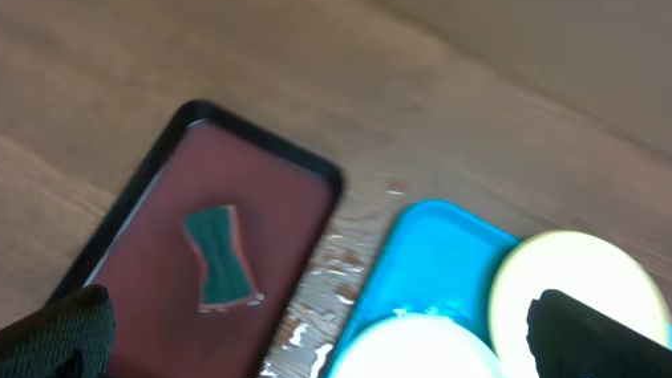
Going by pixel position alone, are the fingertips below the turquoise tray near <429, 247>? Yes.
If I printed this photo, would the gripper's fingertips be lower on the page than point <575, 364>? No.
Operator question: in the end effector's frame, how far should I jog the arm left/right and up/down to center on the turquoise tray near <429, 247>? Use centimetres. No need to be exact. 11 cm to the right, 22 cm down.
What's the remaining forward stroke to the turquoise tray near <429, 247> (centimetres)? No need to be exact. Approx. 30 cm.
